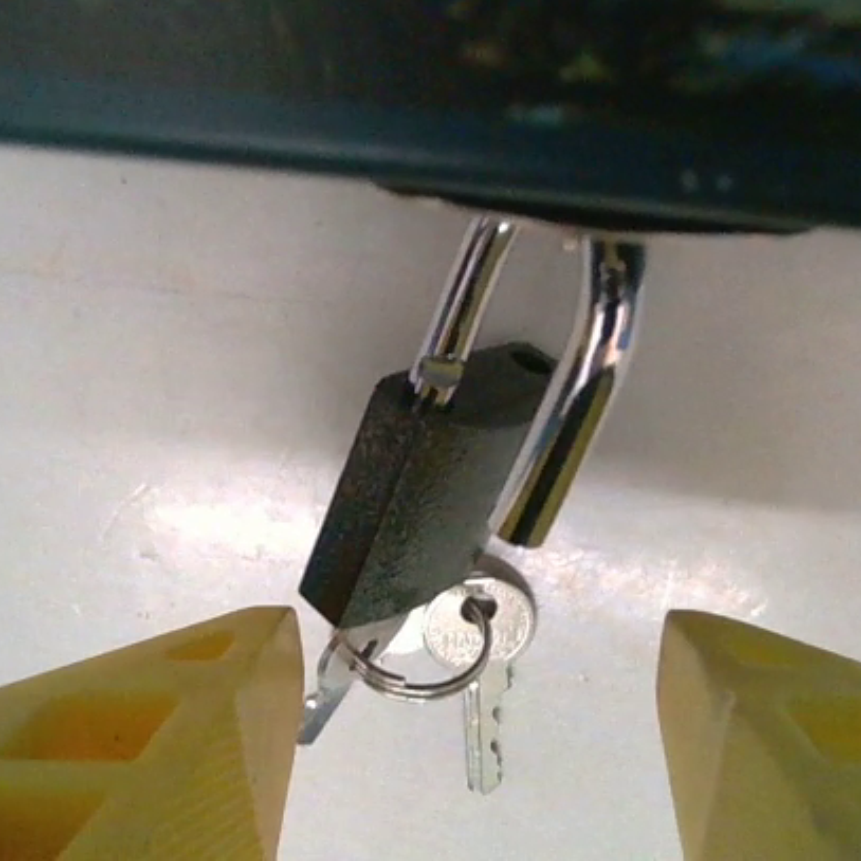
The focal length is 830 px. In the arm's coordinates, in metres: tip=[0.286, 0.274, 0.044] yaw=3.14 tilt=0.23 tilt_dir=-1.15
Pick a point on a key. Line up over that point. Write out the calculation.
Key: at (447, 629)
Where the gripper would land: (498, 542)
Offset right in the image ~ -0.007 m
Offset up in the image ~ -0.015 m
Image right, in the arm's axes = (cos(yaw), sin(yaw)) = (cos(3.14), sin(3.14)) = (-1.000, 0.002)
Image up, in the arm's axes = (-sin(yaw), cos(yaw)) = (-0.002, -1.000)
Move = offset right * image right + offset up * image up = -0.007 * (-1.000, 0.002) + (-0.015) * (-0.002, -1.000) = (0.007, 0.015) m
New position = tip + move = (0.286, 0.274) + (0.007, 0.015) = (0.293, 0.289) m
Distance to move = sqrt(0.007**2 + 0.015**2) = 0.017 m
Lined up before moving (within 0.02 m)? 0.017 < 0.02, so yes
